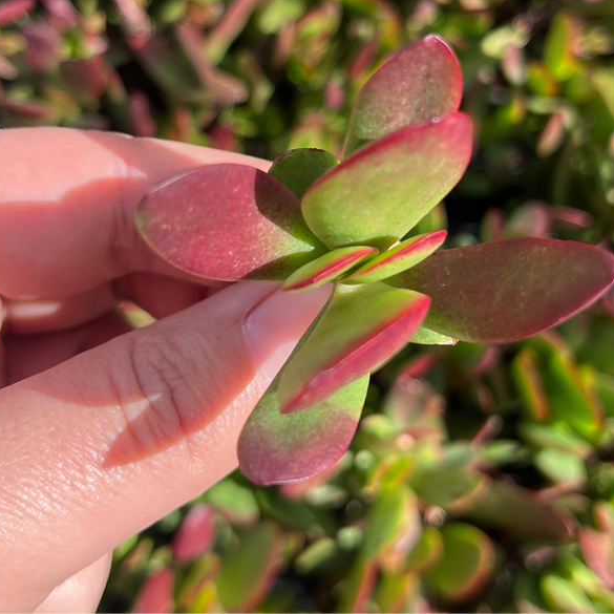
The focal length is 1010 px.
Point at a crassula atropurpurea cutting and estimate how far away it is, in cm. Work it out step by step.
Pixel: (363, 258)
Edge pixels: (199, 275), (590, 246)
Apparent span = √((590 - 199)² + (275 - 246)²) = 392 px
Actual span ≈ 4.8 cm
Distance = focal length · actual span / apparent span = 1010 · 4.8 / 392 = 12.4 cm
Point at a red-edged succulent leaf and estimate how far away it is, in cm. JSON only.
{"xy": [509, 287], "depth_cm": 12.5}
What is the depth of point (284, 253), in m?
0.131
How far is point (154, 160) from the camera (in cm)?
17.6
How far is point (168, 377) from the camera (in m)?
0.146
